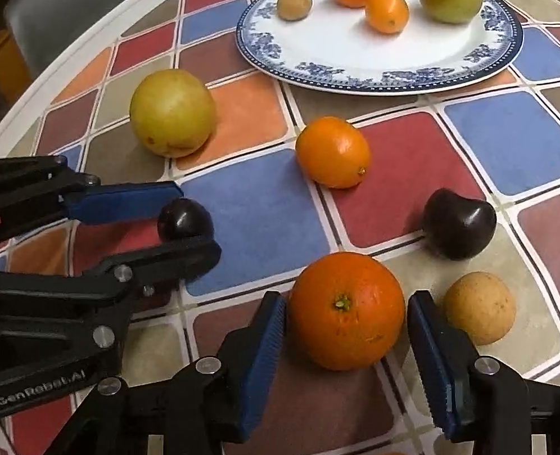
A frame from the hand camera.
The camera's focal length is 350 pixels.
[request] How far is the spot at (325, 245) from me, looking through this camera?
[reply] Its depth is about 0.148 meters.
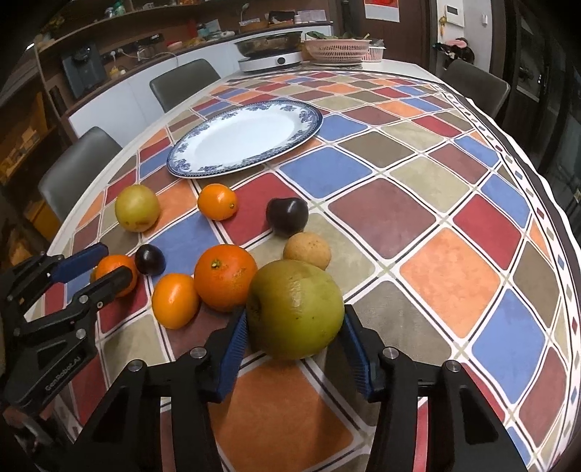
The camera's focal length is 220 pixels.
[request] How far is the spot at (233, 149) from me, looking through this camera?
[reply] Its depth is about 0.251 meters.
